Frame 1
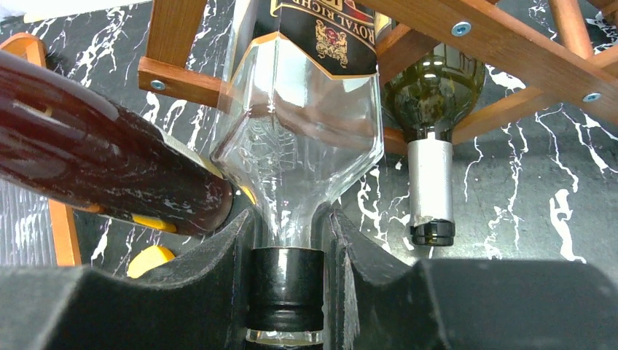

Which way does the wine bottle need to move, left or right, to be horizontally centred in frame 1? Right
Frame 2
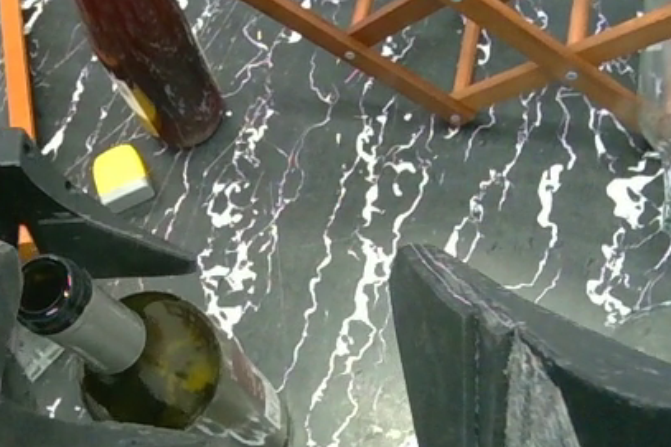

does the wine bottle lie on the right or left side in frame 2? Left
